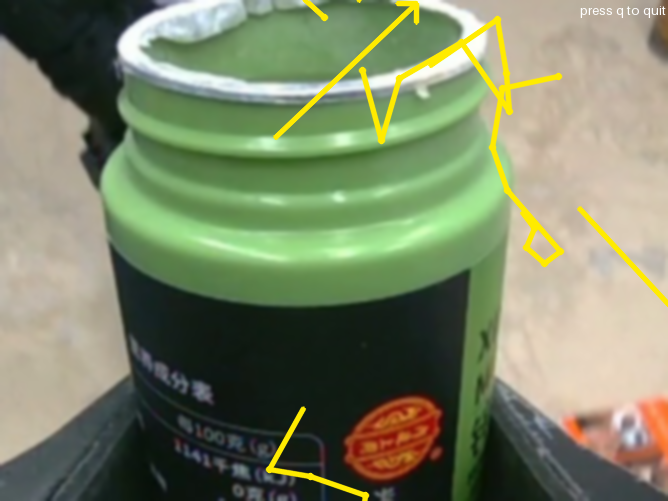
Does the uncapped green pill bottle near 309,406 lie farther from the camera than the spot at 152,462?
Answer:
No
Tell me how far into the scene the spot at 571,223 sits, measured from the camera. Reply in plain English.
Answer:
Approximately 63.1 cm.
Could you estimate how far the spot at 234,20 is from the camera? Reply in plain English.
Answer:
Roughly 11.0 cm.
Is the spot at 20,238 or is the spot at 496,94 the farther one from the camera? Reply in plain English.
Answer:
That's the spot at 496,94.
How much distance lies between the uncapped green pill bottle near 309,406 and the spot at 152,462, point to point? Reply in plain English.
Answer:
Around 3.3 cm.
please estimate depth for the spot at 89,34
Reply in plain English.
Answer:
Maybe 40.4 cm.
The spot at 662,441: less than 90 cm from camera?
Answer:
Yes
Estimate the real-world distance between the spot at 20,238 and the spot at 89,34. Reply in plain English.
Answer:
The distance is about 24.9 cm.
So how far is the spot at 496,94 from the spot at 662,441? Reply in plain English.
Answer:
I get 34.6 cm.
